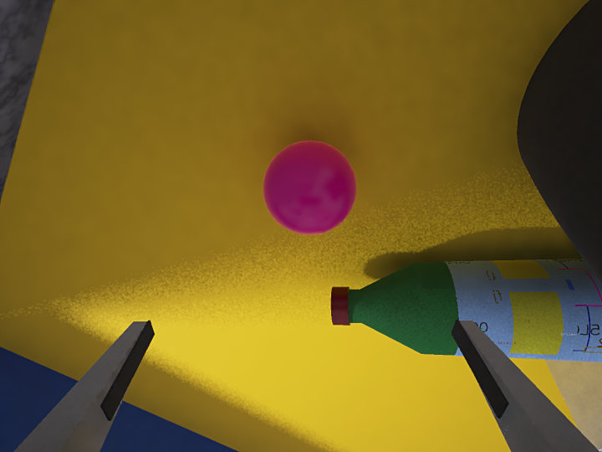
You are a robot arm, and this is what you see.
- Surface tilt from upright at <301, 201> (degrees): 71°
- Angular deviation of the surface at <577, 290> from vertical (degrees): 20°
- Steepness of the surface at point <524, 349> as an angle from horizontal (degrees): 2°
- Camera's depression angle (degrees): 51°
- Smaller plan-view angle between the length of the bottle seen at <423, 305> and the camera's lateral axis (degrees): 10°
